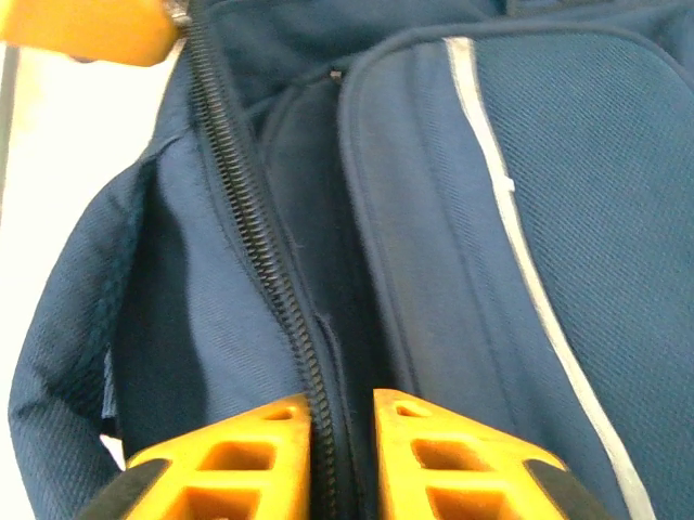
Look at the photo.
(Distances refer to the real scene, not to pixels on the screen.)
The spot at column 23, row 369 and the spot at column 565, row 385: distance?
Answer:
15.2 centimeters
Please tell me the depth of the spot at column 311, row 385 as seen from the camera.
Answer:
7.7 centimeters
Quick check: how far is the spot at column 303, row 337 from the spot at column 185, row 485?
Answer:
3.1 centimeters
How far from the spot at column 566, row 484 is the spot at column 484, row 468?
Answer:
1.2 centimeters
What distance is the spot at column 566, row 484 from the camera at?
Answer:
5.8 centimeters
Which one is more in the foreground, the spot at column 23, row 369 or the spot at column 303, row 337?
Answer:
the spot at column 303, row 337
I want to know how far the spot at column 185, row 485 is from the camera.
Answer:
5.8 centimeters
